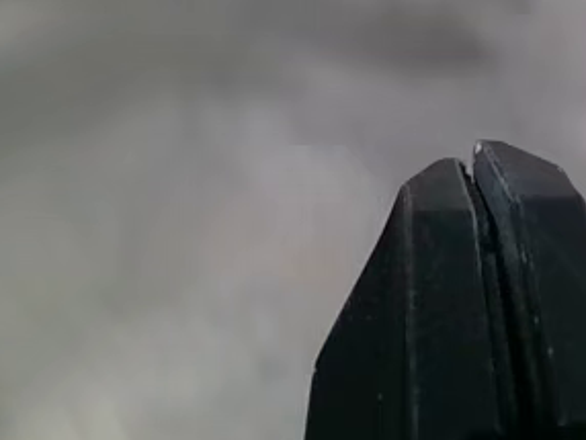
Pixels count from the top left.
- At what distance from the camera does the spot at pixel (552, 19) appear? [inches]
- 8.7 in
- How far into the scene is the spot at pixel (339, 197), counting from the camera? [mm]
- 201 mm
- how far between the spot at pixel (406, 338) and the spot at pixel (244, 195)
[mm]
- 145 mm
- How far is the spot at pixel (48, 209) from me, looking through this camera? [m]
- 0.223 m
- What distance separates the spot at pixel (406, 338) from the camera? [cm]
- 6.7 cm
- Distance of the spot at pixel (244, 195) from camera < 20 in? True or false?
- true
